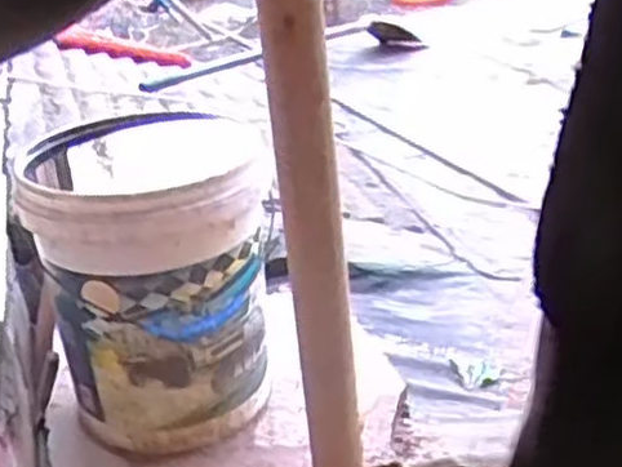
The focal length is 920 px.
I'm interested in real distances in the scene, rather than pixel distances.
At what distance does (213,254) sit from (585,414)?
76.7 cm

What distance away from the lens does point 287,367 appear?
1494 mm

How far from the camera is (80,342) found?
111.8cm

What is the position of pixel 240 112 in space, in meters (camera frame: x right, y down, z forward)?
(-0.212, -0.364, 2.772)

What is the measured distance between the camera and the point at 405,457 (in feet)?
3.712

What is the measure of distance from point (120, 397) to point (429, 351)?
529 millimetres

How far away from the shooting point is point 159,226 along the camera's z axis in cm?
102.7

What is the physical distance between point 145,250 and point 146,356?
0.145m

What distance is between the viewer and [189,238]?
3.443 ft

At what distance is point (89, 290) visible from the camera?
3.481 ft

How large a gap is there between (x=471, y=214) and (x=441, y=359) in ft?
1.787

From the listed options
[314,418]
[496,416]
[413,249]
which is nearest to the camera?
[314,418]

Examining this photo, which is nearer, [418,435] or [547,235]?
[547,235]

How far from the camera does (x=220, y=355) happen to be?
3.680 ft

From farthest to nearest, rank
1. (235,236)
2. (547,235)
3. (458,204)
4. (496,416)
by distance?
(458,204) > (496,416) > (235,236) > (547,235)

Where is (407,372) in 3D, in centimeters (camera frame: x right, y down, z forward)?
(14.3, 20.7, 136.0)

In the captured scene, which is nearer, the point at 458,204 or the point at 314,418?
the point at 314,418

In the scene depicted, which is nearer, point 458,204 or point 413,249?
point 413,249

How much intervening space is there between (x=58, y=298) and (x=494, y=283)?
0.864 metres

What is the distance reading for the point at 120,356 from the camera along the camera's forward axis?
1.103 m

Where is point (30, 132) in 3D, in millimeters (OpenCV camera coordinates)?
(-650, -234, 2125)

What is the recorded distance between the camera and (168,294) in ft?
3.472

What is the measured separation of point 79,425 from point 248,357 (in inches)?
9.75
